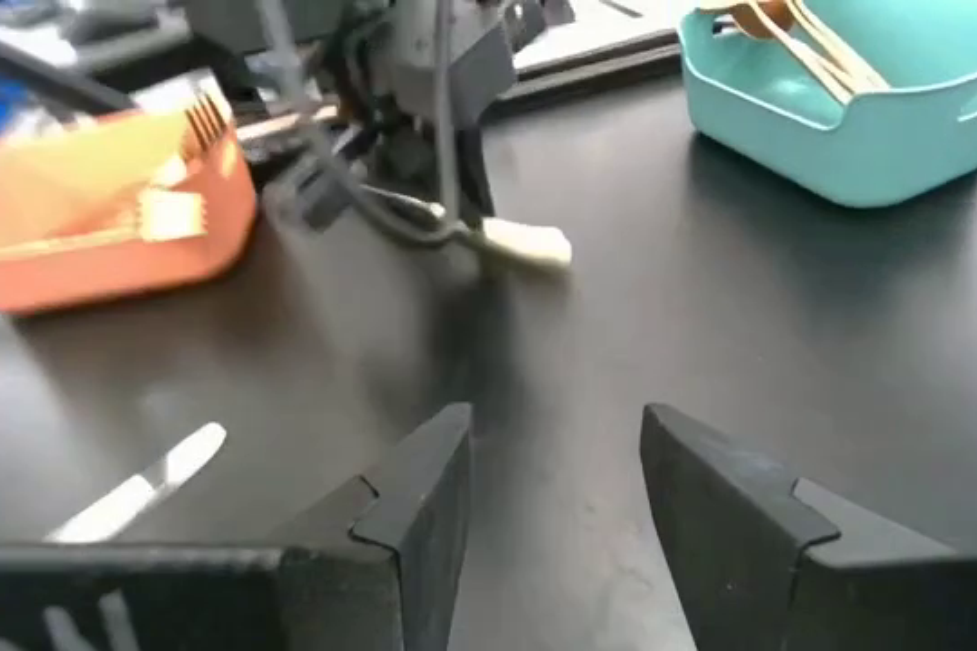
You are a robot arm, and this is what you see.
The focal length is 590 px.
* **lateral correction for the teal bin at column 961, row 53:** Right.
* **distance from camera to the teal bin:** 36.9 cm.
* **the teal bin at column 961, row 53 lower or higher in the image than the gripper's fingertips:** Higher.
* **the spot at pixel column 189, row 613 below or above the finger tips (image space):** Below.
